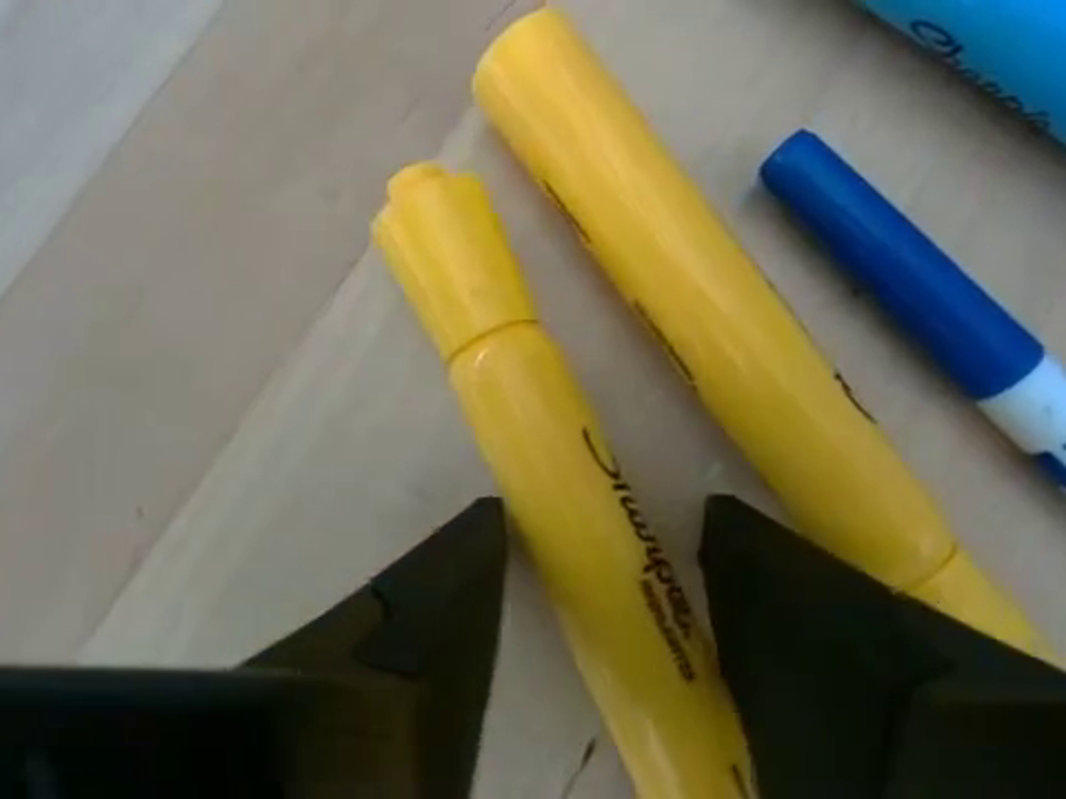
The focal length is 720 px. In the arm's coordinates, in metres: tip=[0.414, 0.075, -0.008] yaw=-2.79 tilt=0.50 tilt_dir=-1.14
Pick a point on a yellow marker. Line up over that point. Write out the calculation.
Yellow marker: at (640, 646)
Spot straight below the gripper: (583, 531)
Error right in the picture ≈ 0.007 m
Error up in the picture ≈ -0.014 m
Picture right, in the arm's axes = (cos(yaw), sin(yaw)) = (cos(-2.79), sin(-2.79)) = (-0.939, -0.344)
Picture up, in the arm's axes = (-sin(yaw), cos(yaw)) = (0.344, -0.939)
Move = error right × picture right + error up × picture up = 0.007 × (-0.939, -0.344) + (-0.014) × (0.344, -0.939) = (-0.011, 0.011) m
Target = tip + move = (0.414, 0.075) + (-0.011, 0.011) = (0.403, 0.086) m
Length of the move = √((-0.011)² + 0.011²) = 0.016 m
Already lined up (within 0.02 m)? 0.016 < 0.02, so yes
